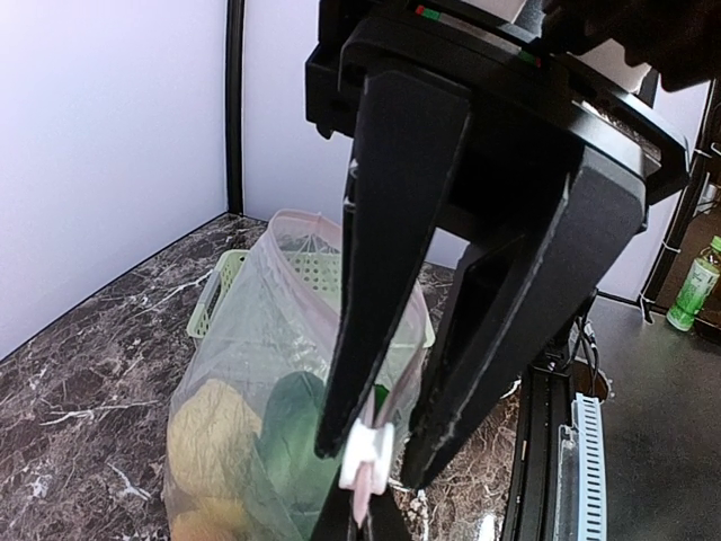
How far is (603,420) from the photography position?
43.1 cm

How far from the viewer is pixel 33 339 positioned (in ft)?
1.535

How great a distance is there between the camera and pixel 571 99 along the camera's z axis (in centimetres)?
6.7

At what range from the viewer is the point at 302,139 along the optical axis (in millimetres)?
842

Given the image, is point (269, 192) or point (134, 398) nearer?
point (134, 398)

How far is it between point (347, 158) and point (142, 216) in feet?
1.484

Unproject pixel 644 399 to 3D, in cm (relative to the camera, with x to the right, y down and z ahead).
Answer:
(45.8, 19.8, 45.9)

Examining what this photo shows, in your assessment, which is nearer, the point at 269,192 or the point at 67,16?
the point at 67,16

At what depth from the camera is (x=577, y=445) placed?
0.399 m

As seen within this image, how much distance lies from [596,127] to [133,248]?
797 mm

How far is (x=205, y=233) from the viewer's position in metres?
0.809

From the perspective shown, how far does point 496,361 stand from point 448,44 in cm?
6.0

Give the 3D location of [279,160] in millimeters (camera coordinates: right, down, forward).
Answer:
(-170, -267, 890)

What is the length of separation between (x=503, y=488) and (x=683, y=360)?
1.655 feet

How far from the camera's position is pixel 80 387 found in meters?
0.415

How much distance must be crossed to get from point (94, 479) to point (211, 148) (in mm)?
742

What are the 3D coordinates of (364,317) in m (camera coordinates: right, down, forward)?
(0.002, 0.008, 0.071)

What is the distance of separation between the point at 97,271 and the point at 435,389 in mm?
735

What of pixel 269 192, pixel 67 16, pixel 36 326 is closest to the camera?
pixel 67 16

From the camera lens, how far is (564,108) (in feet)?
0.211

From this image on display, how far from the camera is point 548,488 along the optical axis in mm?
351

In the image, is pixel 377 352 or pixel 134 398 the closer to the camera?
pixel 377 352

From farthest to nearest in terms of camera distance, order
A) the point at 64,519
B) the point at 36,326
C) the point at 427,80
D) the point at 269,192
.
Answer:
the point at 269,192, the point at 36,326, the point at 64,519, the point at 427,80
